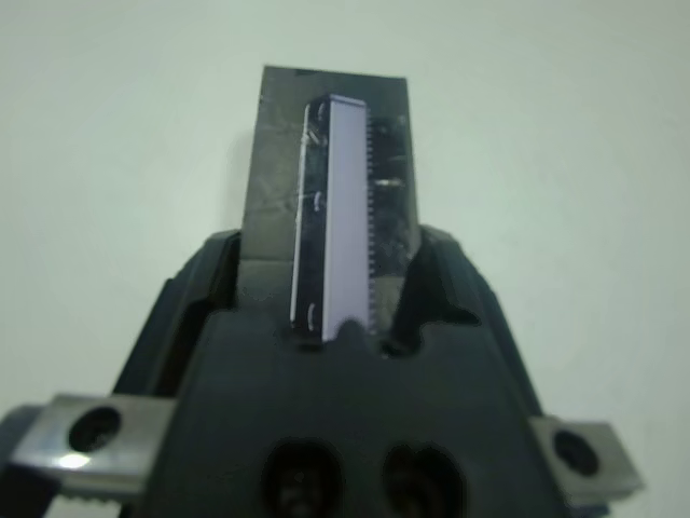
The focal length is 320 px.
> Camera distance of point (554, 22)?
0.211 m
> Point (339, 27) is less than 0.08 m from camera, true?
no
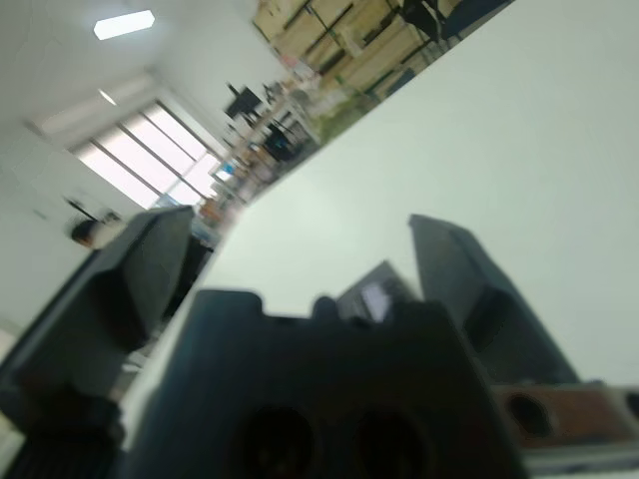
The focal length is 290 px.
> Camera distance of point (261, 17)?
2.462 m
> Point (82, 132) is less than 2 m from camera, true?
no
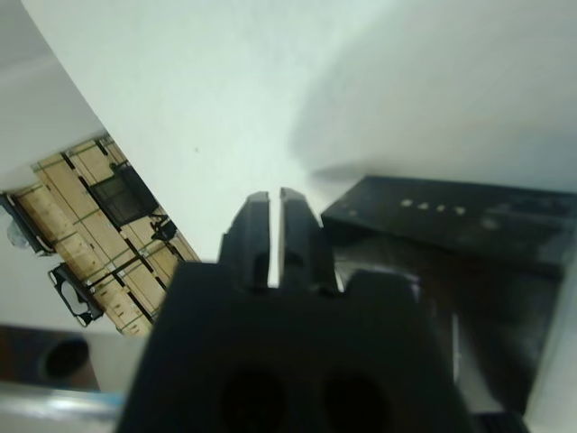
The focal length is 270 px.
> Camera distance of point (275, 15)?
0.083 m
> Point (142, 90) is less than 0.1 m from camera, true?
no
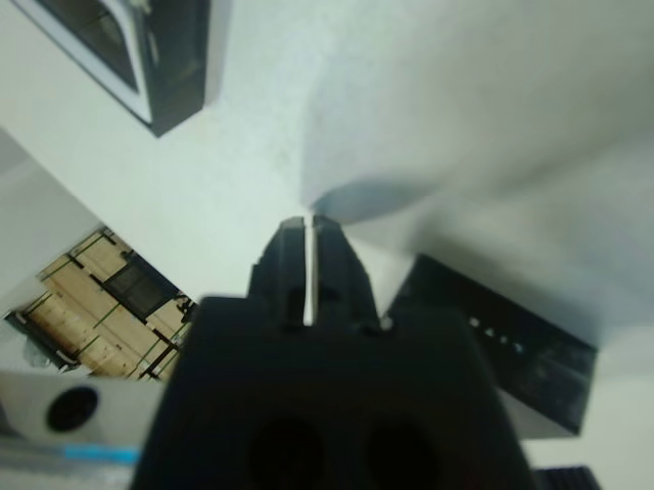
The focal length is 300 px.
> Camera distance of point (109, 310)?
2.206 m
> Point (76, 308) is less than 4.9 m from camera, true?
yes
